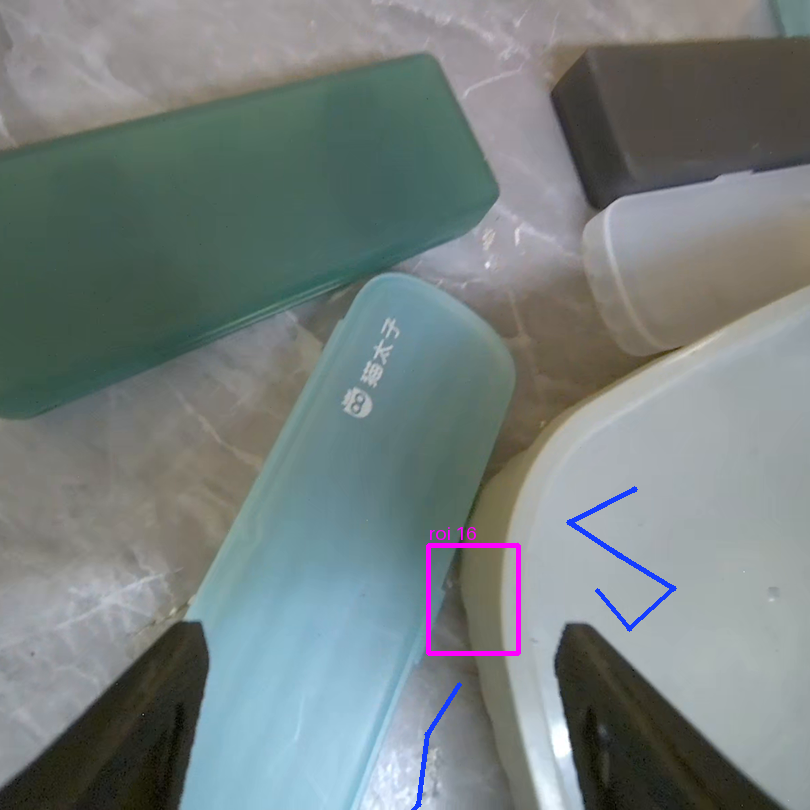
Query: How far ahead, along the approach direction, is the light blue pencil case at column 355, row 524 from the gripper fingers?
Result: approximately 0.054 m
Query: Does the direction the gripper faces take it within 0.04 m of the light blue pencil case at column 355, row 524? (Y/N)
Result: Y
